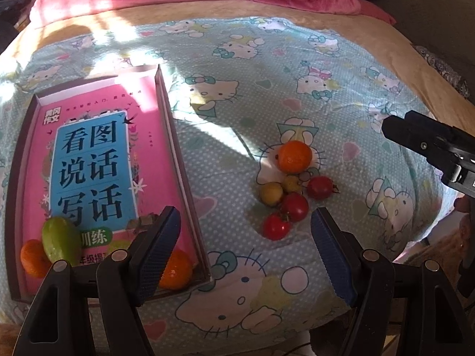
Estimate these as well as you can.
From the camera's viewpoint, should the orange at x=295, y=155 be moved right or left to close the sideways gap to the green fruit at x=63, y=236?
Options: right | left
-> left
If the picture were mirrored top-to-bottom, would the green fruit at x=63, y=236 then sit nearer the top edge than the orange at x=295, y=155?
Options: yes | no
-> yes
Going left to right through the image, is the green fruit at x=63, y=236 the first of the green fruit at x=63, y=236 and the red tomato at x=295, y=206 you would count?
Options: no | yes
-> yes
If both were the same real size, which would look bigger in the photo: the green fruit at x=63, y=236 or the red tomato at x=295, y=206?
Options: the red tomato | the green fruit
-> the green fruit
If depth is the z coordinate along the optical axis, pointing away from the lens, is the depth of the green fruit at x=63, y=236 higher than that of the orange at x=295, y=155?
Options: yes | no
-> no
